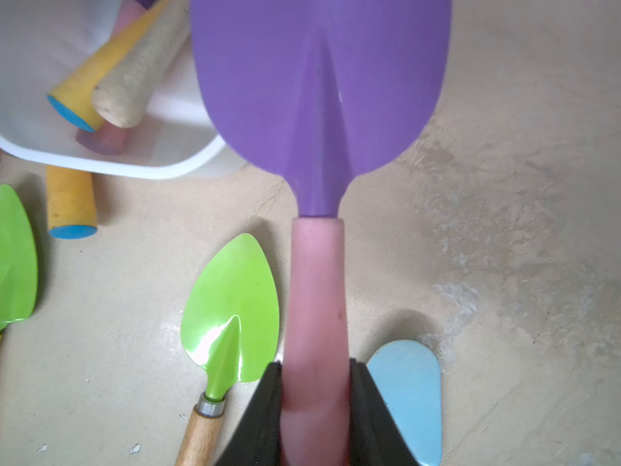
**Question:** closer one? the purple shovel @ column 318, row 101 / the green shovel @ column 230, row 310
**Answer:** The purple shovel.

**Question:** If you measured straight from point column 65, row 294 to the green shovel @ column 230, row 310 with a ruler, what would you get, in inches?
**Answer:** Roughly 5.6 in.

**Question:** Report the point-to-point distance between the pale blue blade @ column 407, row 395 and the purple shovel @ column 318, row 101. Answer in inches.
**Answer:** Roughly 7.2 in.

**Question:** Find the distance between the pale blue blade @ column 407, row 395 and the camera. Answer in inches.
**Answer:** Roughly 7.0 in.

**Question:** Report the depth value at point column 248, row 292. Answer in inches.
**Answer:** Roughly 7.5 in.

**Question:** how far away is point column 89, row 24 from the camera in this shot
Answer in inches.
**Answer:** Roughly 7.7 in.

